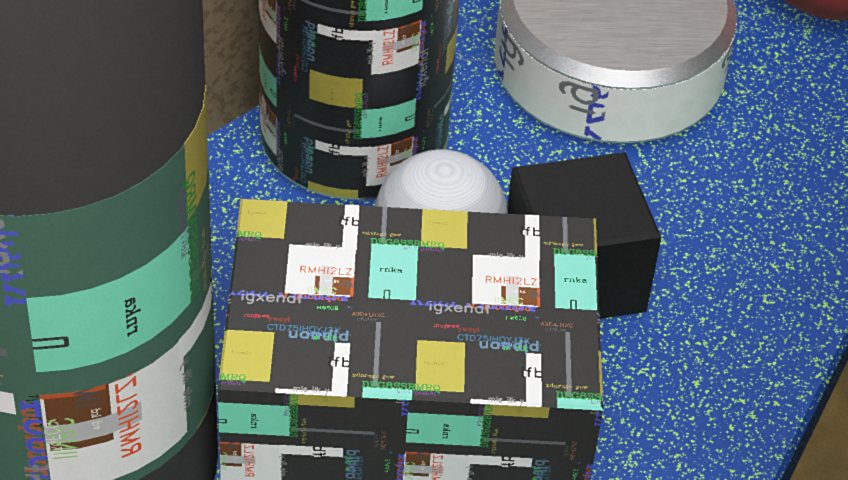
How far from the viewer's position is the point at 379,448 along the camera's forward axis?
60.0cm

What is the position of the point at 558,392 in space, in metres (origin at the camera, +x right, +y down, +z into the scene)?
(0.038, 0.043, 0.586)

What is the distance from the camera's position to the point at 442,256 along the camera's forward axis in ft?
2.031

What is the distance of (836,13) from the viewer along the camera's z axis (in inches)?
30.34

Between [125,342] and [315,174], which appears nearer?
[125,342]

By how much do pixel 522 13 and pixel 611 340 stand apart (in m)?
0.128

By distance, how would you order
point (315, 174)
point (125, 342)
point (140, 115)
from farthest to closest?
1. point (315, 174)
2. point (125, 342)
3. point (140, 115)

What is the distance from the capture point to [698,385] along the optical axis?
670 mm

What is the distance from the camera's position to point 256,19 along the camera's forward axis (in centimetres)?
71.6

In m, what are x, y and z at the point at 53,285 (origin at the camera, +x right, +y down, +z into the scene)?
(-0.091, 0.011, 0.514)

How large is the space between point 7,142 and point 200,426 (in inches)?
5.85

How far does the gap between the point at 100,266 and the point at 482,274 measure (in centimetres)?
13.9

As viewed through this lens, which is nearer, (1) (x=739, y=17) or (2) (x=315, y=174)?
(2) (x=315, y=174)

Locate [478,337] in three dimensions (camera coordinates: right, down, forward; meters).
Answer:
(0.016, 0.028, 0.599)

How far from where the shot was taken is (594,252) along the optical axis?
2.045 feet

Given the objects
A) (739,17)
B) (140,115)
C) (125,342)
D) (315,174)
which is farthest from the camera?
(739,17)

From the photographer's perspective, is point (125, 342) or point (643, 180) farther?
point (643, 180)

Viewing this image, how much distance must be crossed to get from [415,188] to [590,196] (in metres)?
0.056

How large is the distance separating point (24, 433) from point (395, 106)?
0.186m

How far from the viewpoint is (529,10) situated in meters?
0.736

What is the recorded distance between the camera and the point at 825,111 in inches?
29.93

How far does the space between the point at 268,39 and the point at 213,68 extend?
1.56 inches

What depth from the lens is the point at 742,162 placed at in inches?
29.14
